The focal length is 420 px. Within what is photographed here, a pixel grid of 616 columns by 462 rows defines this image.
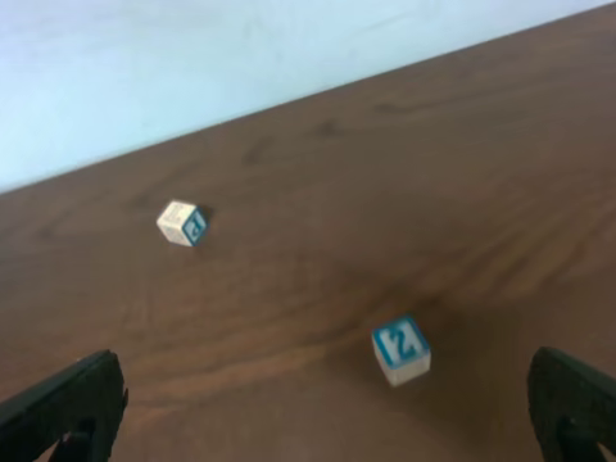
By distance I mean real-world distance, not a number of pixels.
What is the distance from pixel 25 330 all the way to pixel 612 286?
489 mm

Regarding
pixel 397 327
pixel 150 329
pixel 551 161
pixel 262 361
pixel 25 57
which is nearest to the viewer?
pixel 397 327

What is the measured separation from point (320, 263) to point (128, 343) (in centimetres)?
17.3

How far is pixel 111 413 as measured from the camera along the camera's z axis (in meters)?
0.093

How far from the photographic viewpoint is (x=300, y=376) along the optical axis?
30.3 centimetres

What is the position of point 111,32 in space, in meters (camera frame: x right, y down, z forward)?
(-0.218, -0.220, 0.463)

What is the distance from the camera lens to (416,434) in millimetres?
263

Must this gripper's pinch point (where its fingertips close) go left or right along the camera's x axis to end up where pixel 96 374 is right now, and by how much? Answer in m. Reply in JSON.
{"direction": "left", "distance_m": 0.046}

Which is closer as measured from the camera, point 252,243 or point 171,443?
point 171,443

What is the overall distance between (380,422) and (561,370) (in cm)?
21.5

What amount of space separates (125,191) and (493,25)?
521 millimetres

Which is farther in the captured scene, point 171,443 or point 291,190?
point 291,190

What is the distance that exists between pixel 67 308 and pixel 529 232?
0.415 meters

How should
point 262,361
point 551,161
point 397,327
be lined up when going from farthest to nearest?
point 551,161, point 262,361, point 397,327

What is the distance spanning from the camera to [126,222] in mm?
449

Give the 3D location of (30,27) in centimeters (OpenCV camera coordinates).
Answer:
(-29.3, -21.5, 44.3)

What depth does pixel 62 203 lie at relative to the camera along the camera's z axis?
1.616 feet

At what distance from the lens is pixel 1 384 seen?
0.348 metres

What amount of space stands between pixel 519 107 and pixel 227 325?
14.97 inches

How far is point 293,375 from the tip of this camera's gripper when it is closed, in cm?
22.2

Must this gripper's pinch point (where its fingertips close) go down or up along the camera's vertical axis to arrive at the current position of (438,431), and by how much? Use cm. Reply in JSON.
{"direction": "down", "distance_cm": 9.3}

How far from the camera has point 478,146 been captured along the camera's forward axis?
0.420 meters

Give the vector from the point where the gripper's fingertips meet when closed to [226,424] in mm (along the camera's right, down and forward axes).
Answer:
(-59, 100, 197)

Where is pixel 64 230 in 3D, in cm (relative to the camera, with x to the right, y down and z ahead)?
(-26.6, -0.1, 46.1)

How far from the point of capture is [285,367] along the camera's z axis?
309 millimetres

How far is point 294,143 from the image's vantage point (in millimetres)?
482

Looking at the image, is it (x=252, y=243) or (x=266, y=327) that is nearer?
(x=266, y=327)
